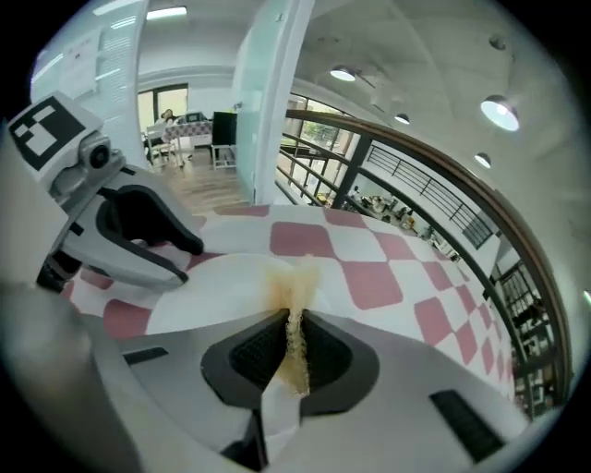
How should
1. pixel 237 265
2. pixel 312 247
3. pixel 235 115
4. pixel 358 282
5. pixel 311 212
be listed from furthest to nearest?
pixel 235 115 > pixel 311 212 > pixel 312 247 > pixel 358 282 > pixel 237 265

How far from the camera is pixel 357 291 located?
0.142m

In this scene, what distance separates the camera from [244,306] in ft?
0.353

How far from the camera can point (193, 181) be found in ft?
5.461

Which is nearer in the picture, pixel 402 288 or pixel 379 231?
pixel 402 288

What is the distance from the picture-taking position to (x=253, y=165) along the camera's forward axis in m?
1.106

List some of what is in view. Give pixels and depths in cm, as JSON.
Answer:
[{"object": "plate", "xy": [212, 286], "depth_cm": 11.1}]

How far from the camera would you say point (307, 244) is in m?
0.177

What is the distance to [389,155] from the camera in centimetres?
437.2

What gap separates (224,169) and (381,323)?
2624 mm

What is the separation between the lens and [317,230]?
7.91 inches

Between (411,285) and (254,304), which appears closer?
(254,304)

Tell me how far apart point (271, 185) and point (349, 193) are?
0.715 metres

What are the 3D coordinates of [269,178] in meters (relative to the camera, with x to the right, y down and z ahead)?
(-0.229, -0.519, 1.138)

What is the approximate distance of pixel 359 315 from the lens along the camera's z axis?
4.81 inches

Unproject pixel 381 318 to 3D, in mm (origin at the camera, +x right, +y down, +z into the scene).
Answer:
(92, 86, 122)

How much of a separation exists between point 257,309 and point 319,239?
118 millimetres

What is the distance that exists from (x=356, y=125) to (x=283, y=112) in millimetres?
592
